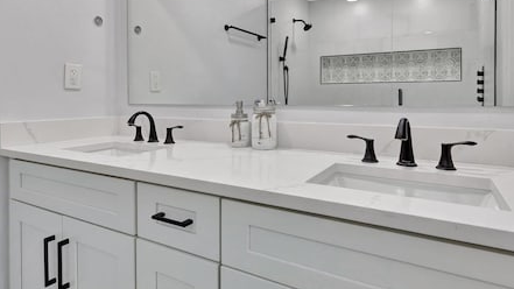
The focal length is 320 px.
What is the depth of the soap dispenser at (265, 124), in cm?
124.6
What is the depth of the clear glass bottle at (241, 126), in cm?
131.9
